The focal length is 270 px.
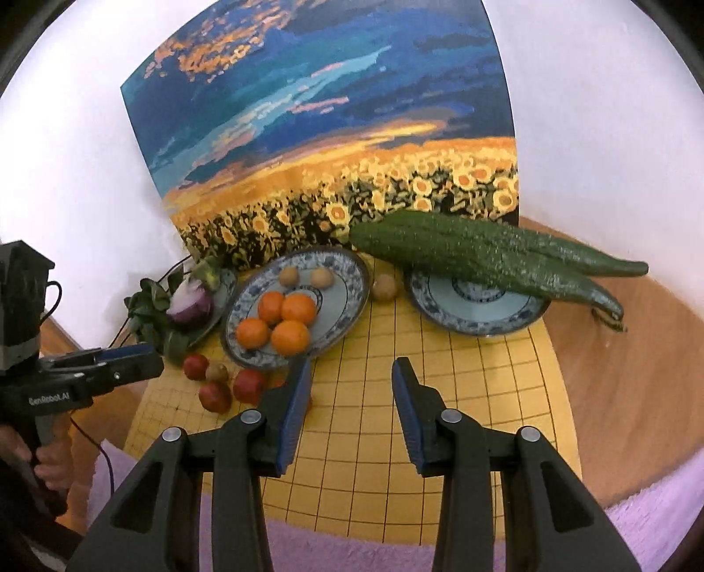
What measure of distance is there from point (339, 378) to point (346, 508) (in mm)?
108

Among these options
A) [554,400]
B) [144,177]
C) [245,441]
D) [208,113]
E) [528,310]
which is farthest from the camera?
[144,177]

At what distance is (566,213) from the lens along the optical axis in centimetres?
23.2

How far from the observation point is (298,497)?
15.2 cm

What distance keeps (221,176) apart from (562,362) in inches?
16.59

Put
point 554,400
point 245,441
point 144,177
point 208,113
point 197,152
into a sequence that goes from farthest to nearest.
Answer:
point 144,177 → point 197,152 → point 208,113 → point 554,400 → point 245,441

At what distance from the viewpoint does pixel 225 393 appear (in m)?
0.218

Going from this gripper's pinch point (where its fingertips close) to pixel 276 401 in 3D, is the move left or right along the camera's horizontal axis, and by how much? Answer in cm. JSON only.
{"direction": "left", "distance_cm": 2.7}

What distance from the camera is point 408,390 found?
0.299 feet

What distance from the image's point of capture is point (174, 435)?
0.198 ft

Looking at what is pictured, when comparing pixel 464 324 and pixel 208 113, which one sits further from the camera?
pixel 208 113

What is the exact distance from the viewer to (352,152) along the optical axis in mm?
263

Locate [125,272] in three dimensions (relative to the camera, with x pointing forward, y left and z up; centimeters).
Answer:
(38.2, 43.8, 4.5)

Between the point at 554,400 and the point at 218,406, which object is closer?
the point at 554,400

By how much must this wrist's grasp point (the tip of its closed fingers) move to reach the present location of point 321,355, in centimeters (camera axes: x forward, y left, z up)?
(11.1, 3.0, -1.8)

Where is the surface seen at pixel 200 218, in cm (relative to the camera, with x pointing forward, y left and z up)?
(34.7, 22.8, 11.6)

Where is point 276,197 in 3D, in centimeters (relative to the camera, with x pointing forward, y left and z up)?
(31.2, 9.5, 12.1)

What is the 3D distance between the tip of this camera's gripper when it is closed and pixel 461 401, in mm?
97

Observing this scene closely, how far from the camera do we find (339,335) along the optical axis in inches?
8.93

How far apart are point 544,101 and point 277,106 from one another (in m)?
0.284

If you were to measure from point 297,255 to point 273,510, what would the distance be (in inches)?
11.30

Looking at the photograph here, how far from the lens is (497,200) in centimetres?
26.2

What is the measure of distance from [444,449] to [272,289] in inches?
11.49

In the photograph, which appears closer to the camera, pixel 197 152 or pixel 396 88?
pixel 396 88

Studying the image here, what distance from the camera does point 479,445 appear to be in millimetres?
60

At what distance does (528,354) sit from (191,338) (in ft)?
1.153

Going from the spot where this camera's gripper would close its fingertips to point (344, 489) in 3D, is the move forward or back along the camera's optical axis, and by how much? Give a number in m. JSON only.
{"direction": "forward", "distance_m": 0.022}
